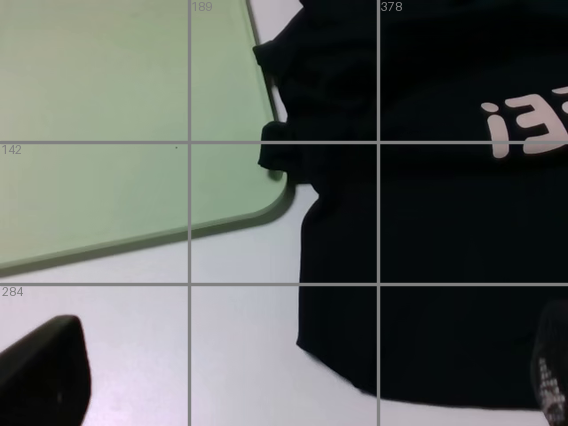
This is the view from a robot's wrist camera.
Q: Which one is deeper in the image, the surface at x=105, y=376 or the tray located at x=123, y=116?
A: The tray located at x=123, y=116.
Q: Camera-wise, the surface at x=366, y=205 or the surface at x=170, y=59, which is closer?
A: Going with the surface at x=366, y=205.
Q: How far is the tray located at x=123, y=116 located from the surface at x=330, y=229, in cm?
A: I'd say 21.4 centimetres.
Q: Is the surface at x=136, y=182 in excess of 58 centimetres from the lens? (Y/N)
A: N
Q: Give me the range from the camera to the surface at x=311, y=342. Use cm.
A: 36.1 centimetres.
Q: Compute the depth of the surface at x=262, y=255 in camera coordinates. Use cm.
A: Close to 40.1 centimetres.
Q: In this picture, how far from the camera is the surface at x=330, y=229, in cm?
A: 40.4 centimetres or so.
